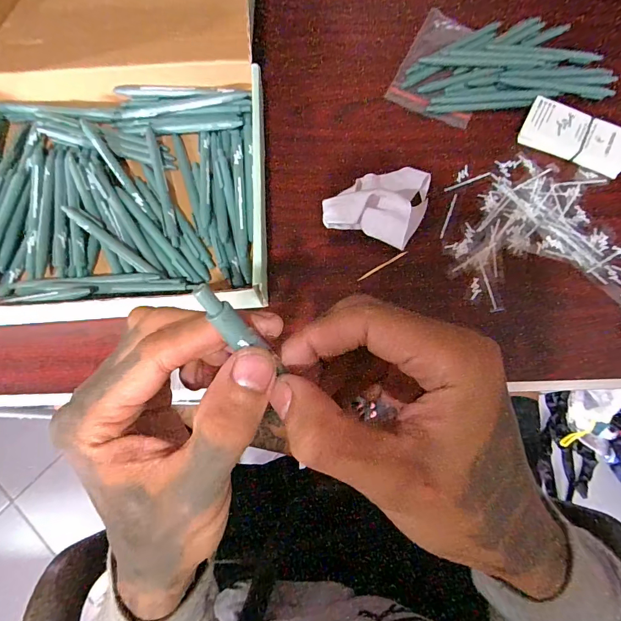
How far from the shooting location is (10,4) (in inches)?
17.10

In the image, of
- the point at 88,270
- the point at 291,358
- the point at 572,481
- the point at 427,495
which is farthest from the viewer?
the point at 572,481

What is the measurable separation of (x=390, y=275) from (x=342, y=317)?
240 millimetres

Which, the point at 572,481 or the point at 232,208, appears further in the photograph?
the point at 572,481

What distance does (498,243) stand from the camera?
1.275 feet

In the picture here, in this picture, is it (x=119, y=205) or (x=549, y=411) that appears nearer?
(x=119, y=205)

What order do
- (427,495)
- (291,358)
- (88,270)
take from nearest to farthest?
(427,495) < (291,358) < (88,270)

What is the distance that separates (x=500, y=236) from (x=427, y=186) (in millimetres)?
91

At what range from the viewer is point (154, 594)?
0.17 meters

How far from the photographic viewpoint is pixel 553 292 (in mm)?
374

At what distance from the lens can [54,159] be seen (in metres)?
0.40

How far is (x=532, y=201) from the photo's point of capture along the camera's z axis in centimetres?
40.0

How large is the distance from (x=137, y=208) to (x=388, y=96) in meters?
0.30

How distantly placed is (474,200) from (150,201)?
0.34 m

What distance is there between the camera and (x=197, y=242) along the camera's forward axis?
0.38 m

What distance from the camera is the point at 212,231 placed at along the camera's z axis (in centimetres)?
37.7

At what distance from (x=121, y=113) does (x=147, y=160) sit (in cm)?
6.9

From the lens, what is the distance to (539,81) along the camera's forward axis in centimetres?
42.8

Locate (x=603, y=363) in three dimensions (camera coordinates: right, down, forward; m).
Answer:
(0.269, 0.049, 0.349)

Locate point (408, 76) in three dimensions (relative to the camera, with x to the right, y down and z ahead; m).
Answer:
(0.114, -0.272, 0.444)

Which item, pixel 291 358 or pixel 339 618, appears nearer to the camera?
pixel 291 358

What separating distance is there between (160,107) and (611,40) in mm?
532

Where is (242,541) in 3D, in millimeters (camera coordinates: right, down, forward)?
(-74, 253, 426)
